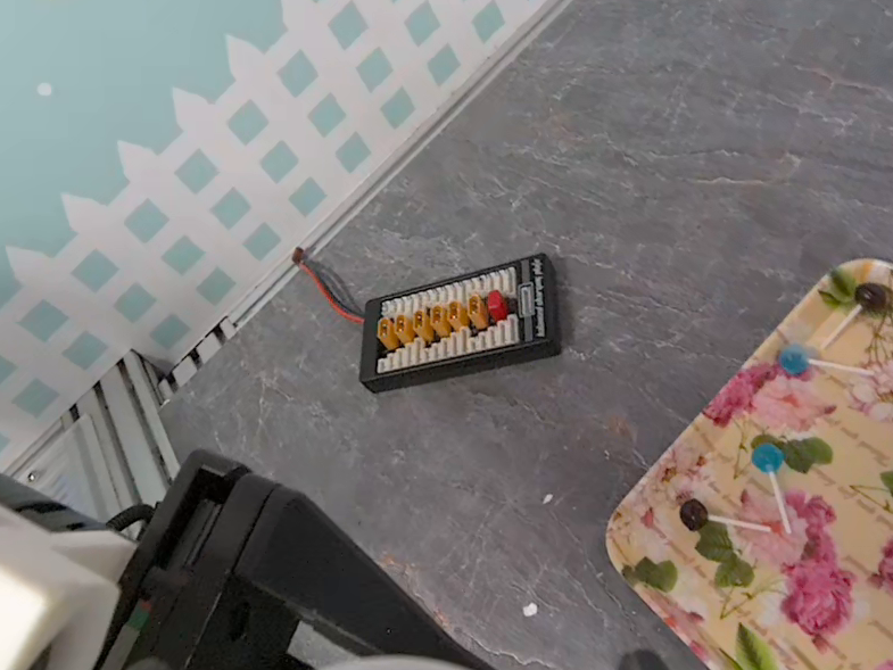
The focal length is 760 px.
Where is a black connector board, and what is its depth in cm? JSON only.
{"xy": [484, 320], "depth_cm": 52.3}
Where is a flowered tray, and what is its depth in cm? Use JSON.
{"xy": [810, 604], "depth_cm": 36.0}
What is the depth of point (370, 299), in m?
0.583
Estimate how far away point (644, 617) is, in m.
0.395
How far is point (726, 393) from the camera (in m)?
0.418
